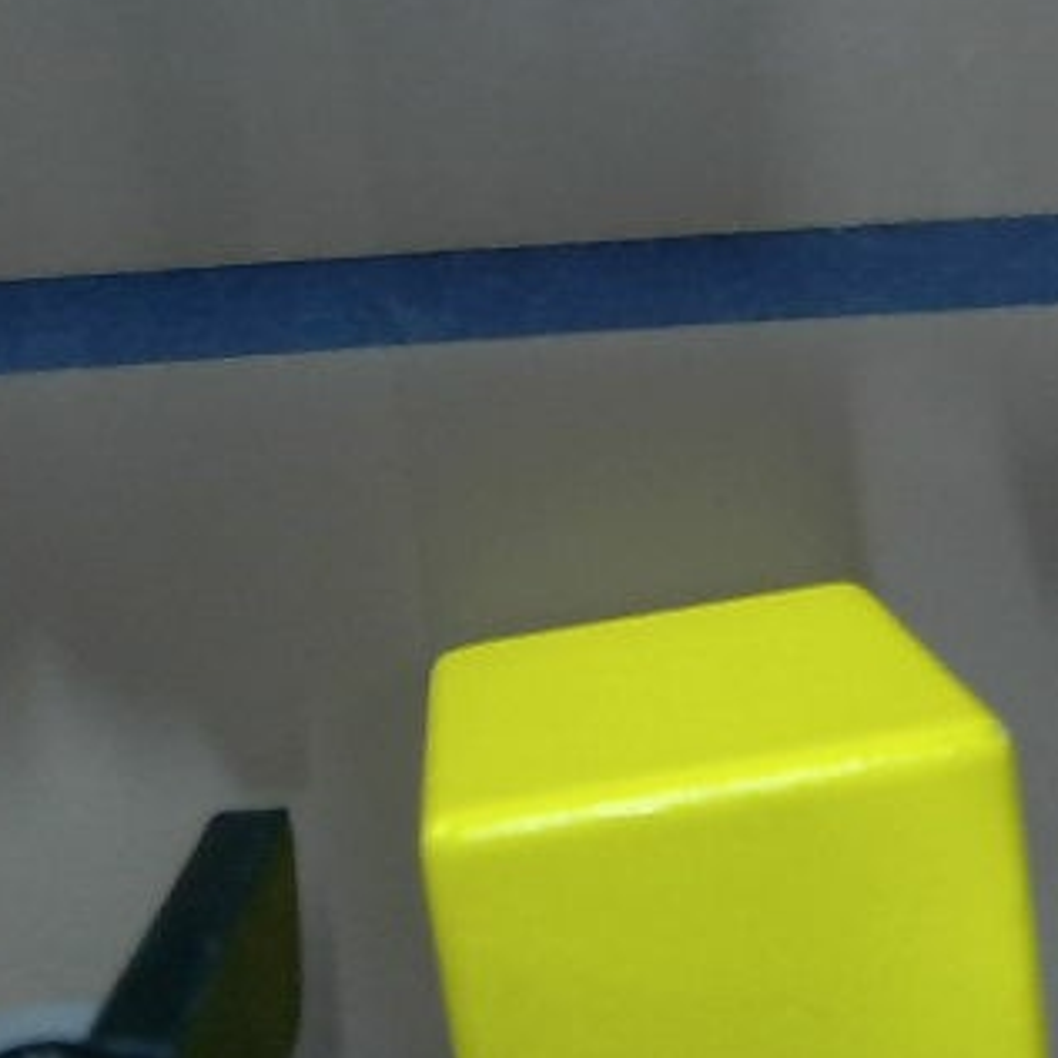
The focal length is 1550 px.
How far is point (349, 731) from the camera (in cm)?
17.4
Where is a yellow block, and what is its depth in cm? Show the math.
Location: (714, 865)
Endpoints: (430, 916), (1026, 859)
Apparent span = √((1026 − 430)² + (916 − 859)²) = 599 px
Real span ≈ 5.1 cm
Distance = focal length × real span / apparent span = 1550 × 5.1 / 599 = 13.2 cm
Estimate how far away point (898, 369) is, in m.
0.177
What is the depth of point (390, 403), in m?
0.171
